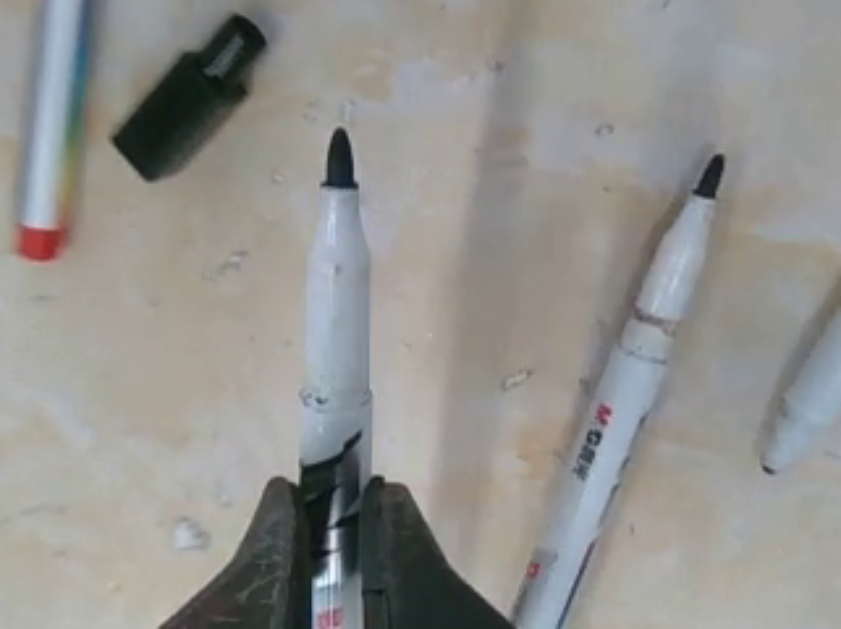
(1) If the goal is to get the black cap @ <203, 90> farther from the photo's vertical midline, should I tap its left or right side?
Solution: right
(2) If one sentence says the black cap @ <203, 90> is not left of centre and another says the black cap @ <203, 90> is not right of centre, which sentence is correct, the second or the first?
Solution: the second
